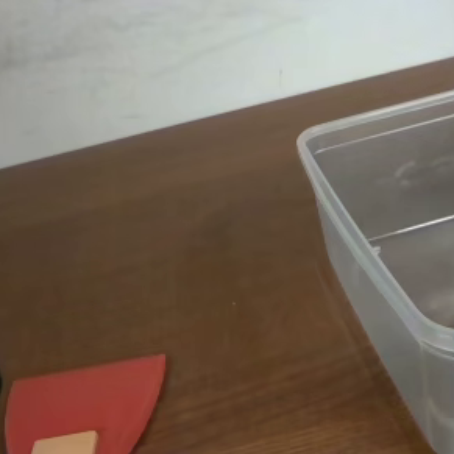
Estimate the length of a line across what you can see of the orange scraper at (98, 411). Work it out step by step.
Actual span ~ 8.4 cm
Opposite edges: (5, 427), (154, 402)
Apparent span = sqrt((154 - 5)**2 + (427 - 402)**2) = 151 px
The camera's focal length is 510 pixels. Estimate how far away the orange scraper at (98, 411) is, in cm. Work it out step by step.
Depth = focal length * actual span / apparent span = 510 * 8.4 / 151 = 28.4 cm
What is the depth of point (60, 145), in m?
0.610
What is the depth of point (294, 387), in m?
0.282
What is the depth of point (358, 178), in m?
0.344
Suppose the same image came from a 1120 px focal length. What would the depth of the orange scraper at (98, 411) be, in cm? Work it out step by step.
Depth = focal length * actual span / apparent span = 1120 * 8.4 / 151 = 62.3 cm
